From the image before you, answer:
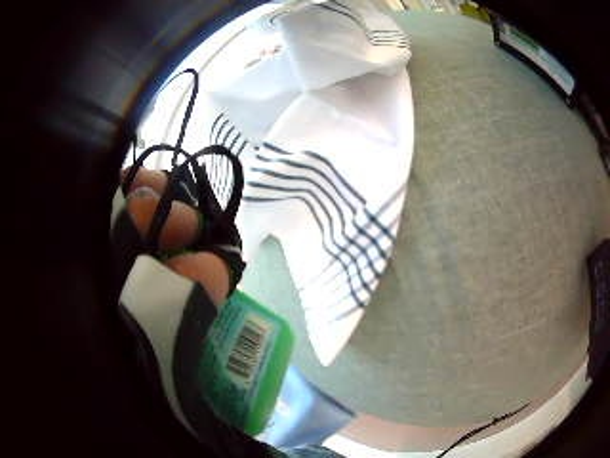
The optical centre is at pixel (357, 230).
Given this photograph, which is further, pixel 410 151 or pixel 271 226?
pixel 271 226

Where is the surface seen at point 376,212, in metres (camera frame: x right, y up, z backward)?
(0.012, 0.011, -0.098)

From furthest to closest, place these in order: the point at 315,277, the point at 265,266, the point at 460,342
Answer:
1. the point at 265,266
2. the point at 315,277
3. the point at 460,342

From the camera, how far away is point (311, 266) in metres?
0.14

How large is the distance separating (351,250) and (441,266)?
6.5cm

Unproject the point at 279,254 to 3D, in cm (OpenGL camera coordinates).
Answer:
(-9.8, -3.0, -17.9)

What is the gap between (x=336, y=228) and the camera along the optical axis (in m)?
0.12

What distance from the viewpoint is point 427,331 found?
9.5 cm

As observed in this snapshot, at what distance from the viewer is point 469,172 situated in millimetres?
83

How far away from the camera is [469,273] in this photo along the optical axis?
0.08 m

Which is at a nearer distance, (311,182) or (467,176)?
(467,176)

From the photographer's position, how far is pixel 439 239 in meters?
0.10

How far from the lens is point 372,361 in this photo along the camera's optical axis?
11.7cm

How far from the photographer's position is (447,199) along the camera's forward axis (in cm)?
9.2

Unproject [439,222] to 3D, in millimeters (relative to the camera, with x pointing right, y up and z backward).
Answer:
(54, 6, -95)

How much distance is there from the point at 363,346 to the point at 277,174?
0.17 m

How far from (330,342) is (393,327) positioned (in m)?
0.05

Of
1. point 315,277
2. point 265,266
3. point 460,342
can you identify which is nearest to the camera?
point 460,342

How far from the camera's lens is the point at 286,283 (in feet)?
0.57

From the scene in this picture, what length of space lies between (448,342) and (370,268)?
3.46 inches

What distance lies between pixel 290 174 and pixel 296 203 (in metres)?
0.03

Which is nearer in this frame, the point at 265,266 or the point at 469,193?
the point at 469,193

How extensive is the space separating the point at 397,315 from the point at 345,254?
0.06 meters
